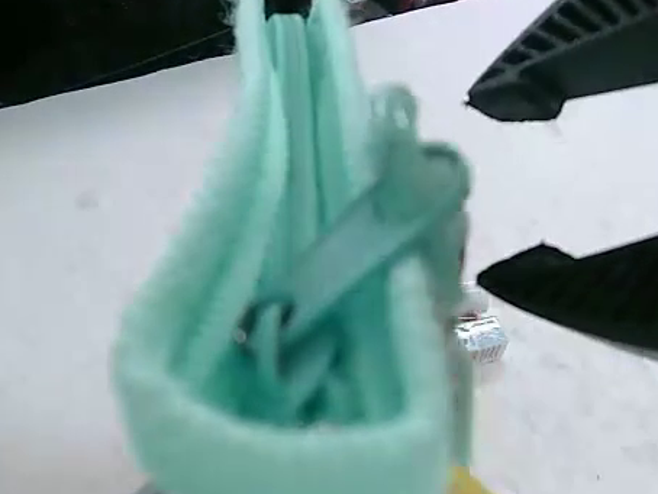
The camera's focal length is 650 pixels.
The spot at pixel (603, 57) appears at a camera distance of 104mm.
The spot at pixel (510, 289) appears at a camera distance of 106mm.
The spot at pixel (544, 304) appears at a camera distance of 99mm.
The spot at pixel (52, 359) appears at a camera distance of 305mm.
